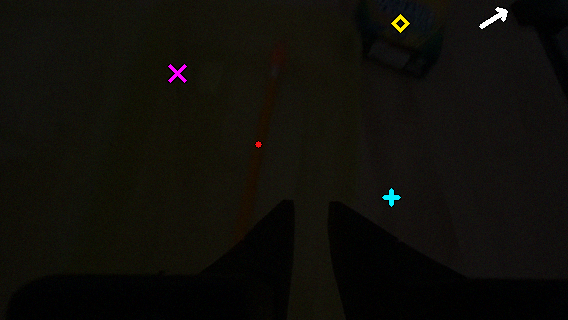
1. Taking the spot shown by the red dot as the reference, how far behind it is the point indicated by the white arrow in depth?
Approximately 9.0 centimetres.
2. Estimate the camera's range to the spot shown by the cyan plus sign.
Approximately 21.9 centimetres.
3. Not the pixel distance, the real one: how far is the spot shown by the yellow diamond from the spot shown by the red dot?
Approximately 14.8 centimetres.
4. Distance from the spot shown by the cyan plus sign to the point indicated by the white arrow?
Approximately 23.9 centimetres.
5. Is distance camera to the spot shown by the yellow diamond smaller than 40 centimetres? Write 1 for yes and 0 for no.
1
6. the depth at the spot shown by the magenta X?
Approximately 22.2 centimetres.
